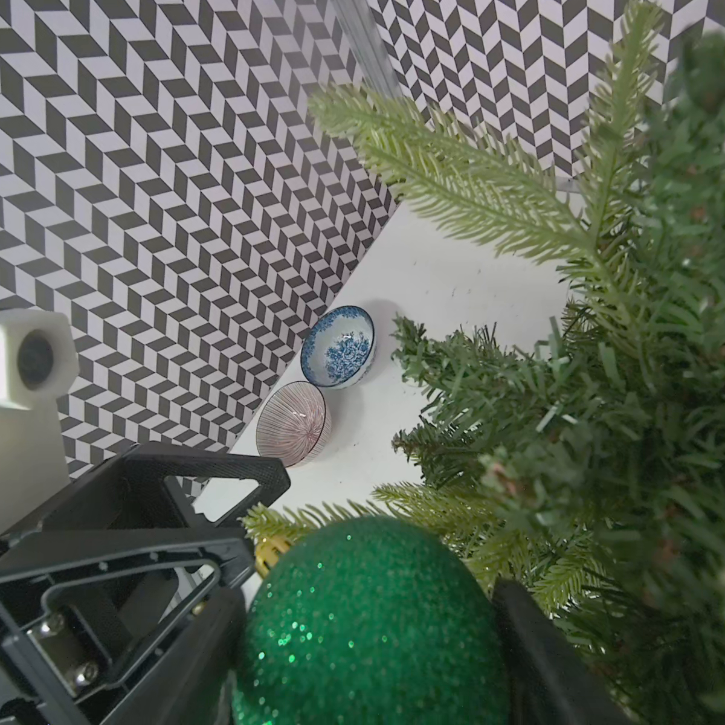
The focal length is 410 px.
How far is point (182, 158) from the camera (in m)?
0.526
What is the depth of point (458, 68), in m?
0.552
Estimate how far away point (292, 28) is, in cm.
55.3
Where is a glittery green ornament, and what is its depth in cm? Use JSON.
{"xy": [369, 620], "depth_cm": 6.8}
